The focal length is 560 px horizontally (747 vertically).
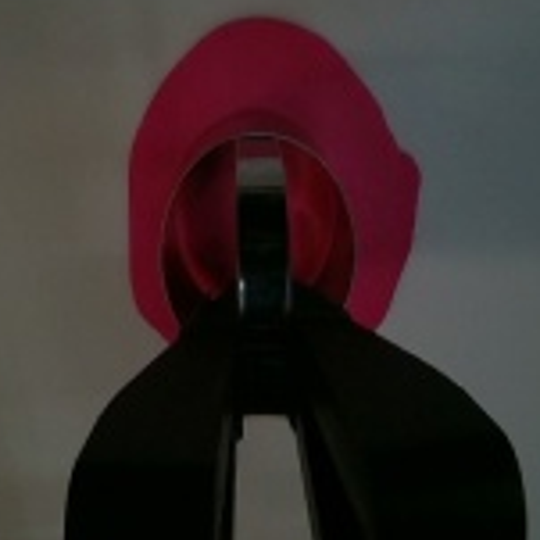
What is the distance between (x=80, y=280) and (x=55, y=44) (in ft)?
0.223

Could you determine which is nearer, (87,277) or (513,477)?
(513,477)

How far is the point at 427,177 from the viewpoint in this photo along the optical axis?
8.39 inches

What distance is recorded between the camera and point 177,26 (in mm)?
194

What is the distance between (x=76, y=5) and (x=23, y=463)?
0.149 meters

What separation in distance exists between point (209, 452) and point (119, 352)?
0.159m

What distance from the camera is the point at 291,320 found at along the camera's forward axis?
0.118 m

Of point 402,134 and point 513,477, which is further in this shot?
point 402,134

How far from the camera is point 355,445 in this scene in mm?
79

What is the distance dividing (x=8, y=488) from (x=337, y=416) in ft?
0.690

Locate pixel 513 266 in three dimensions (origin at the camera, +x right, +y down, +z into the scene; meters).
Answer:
(0.095, -0.001, 0.226)

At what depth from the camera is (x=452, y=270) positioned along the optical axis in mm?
224

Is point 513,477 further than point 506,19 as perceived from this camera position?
No

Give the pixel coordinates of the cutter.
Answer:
(259,212)

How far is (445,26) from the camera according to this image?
0.655 ft

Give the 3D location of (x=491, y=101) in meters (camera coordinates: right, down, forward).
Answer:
(0.080, -0.046, 0.208)

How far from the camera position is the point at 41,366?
0.745ft

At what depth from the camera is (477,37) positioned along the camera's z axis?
0.201 meters
